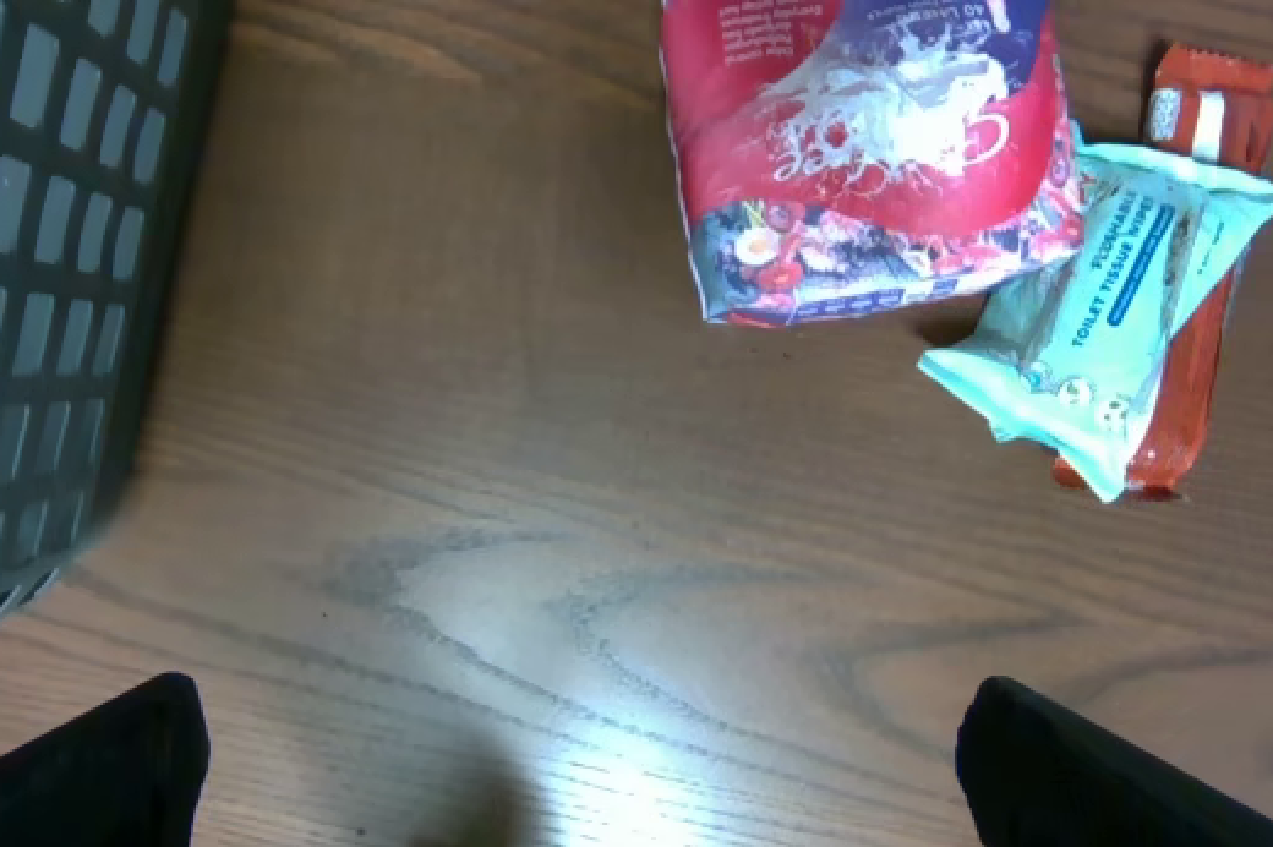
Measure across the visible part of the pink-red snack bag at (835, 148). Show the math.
Physical size ~ 13.3 cm
Edge pixels: (678, 168), (1067, 121)
Size in the image = sqrt((1067 - 678)**2 + (168 - 121)**2) = 392 px
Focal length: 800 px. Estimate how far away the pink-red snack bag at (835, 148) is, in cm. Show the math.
Distance from the camera = focal length * physical size / size in the image = 800 * 13.3 / 392 = 27.1 cm
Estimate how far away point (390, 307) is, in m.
0.339
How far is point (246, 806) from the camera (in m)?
0.356
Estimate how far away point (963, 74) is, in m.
0.259
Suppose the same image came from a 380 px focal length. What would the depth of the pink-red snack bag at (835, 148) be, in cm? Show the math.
Distance from the camera = focal length * physical size / size in the image = 380 * 13.3 / 392 = 12.9 cm
